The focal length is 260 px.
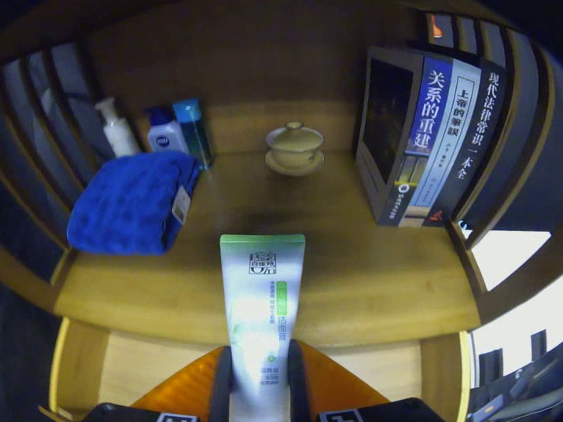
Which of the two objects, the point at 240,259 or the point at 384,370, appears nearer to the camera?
the point at 240,259

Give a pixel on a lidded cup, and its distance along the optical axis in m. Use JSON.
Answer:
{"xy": [294, 147], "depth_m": 0.366}

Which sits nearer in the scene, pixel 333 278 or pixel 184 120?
pixel 333 278

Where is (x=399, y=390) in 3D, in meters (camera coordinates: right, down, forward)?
(0.187, 0.290, 0.259)

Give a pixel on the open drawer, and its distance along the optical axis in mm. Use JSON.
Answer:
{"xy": [127, 363], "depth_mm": 272}

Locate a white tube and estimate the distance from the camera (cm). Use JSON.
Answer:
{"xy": [261, 324], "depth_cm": 11.4}

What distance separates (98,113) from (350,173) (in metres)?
0.455

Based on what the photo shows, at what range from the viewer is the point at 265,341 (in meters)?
0.113

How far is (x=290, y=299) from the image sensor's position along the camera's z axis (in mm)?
117

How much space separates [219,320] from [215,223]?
154mm

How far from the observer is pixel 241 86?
37.8 cm

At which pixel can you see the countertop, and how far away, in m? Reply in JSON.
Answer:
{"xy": [363, 284], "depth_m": 0.266}

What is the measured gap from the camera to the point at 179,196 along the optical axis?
0.335 metres

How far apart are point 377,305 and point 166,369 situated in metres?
0.309

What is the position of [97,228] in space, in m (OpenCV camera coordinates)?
(-0.238, 0.017, 0.273)

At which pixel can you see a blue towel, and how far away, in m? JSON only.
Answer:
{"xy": [131, 202], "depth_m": 0.297}

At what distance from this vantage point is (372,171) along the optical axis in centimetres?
35.9

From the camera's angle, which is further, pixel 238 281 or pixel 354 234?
pixel 354 234

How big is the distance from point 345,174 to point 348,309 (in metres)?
0.261

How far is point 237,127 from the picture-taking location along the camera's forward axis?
1.438 feet

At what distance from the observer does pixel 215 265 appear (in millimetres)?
290

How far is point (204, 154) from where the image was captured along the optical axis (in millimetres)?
416
